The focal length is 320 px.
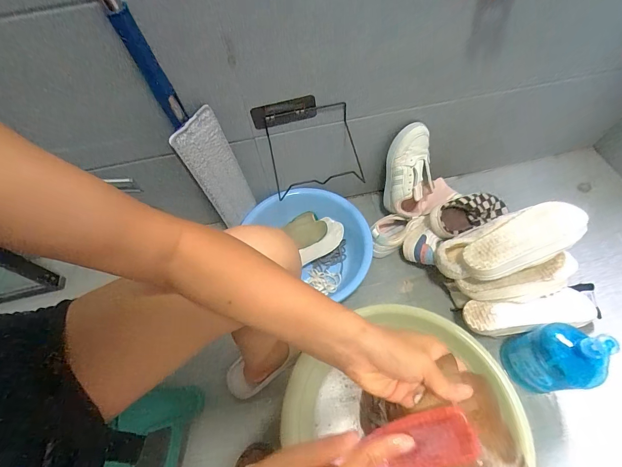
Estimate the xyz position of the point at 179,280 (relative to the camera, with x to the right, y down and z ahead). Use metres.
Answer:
(-0.129, 0.046, 0.310)

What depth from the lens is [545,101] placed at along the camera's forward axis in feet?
2.58

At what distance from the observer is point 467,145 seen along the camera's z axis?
0.87 meters

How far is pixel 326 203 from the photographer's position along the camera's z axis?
85.7cm

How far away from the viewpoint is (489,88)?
0.72 m

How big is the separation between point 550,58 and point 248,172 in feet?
2.35

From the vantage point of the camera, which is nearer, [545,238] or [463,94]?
[545,238]

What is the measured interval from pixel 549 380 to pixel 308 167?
669 millimetres

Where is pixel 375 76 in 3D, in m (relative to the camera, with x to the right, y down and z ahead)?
(0.136, -0.331, 0.668)

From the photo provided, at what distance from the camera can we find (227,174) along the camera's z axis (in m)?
0.70

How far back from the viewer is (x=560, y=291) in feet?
2.18

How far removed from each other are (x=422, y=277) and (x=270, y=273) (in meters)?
0.60

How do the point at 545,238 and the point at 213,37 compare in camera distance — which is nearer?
the point at 213,37

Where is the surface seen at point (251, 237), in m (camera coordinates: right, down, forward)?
(-0.075, 0.005, 0.398)

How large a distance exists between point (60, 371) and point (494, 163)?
1.08m

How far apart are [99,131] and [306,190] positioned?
473 millimetres

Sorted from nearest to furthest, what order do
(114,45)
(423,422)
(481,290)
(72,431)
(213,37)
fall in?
(423,422) < (72,431) < (114,45) < (213,37) < (481,290)

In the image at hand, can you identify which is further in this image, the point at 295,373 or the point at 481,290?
the point at 481,290

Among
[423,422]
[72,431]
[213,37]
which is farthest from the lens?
[213,37]

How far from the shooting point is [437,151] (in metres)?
0.87

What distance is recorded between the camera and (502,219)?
69.8 cm

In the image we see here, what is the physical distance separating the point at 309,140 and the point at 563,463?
0.83m

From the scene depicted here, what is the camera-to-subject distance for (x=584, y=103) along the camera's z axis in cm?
80.8
